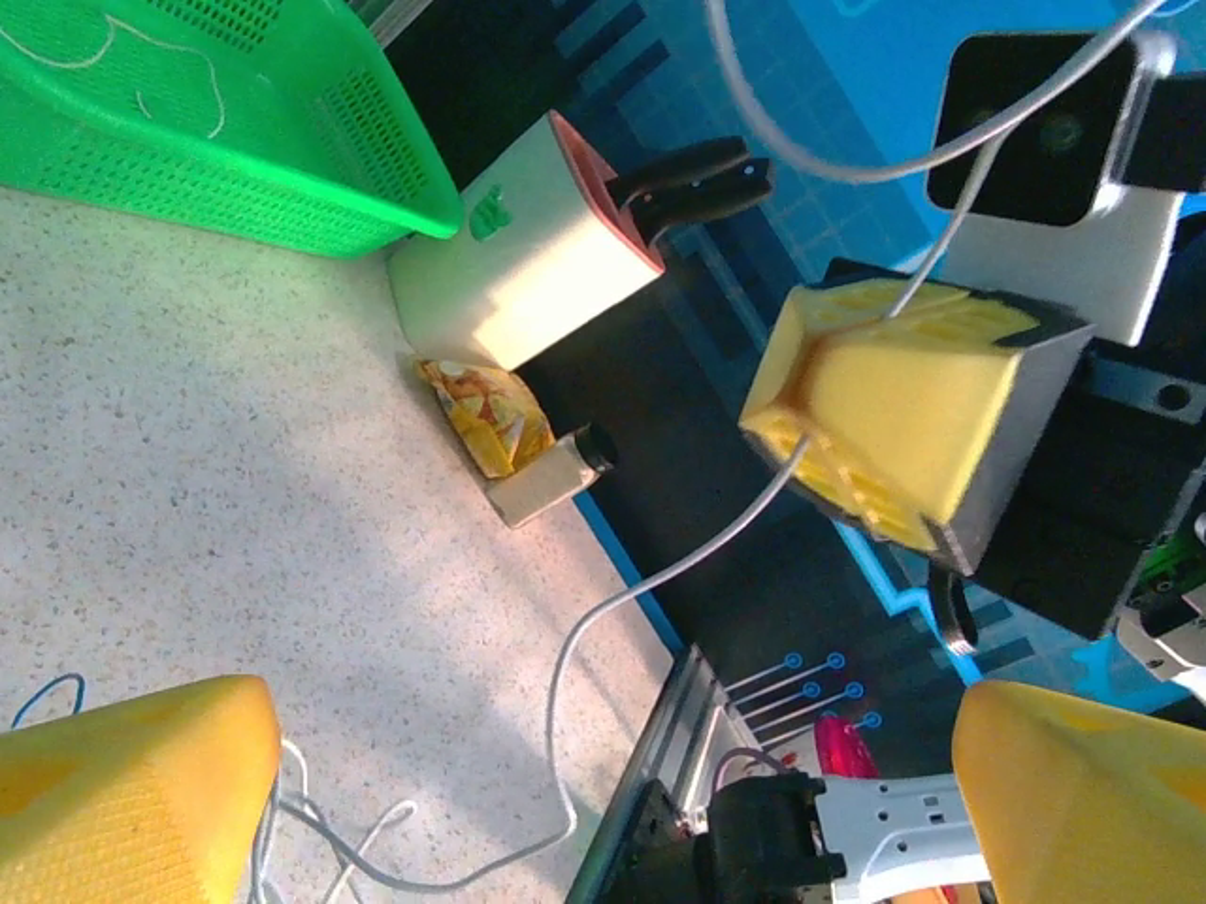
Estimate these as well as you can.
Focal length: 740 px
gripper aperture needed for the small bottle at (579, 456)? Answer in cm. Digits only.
3.9
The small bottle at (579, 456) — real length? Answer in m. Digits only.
0.110
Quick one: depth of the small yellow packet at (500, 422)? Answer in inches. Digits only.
23.1
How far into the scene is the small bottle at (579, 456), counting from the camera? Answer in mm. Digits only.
578
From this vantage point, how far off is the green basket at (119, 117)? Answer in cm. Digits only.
32.4
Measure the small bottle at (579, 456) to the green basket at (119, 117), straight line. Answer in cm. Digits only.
35.6
